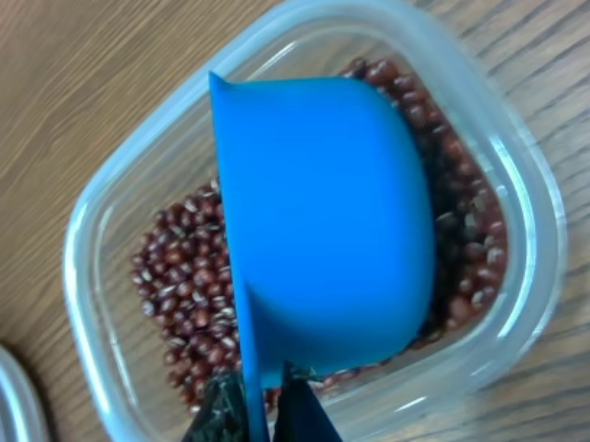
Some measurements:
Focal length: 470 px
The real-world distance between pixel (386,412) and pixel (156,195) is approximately 0.12 metres.
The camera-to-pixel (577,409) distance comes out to 0.16 metres.
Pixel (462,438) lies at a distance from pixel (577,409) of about 0.04 metres.
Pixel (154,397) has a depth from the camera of 0.17 metres.
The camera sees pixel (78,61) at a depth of 0.30 metres.
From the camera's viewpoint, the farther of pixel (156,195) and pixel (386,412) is pixel (156,195).
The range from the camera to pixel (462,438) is 0.17 metres.
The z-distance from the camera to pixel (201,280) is 0.18 metres.
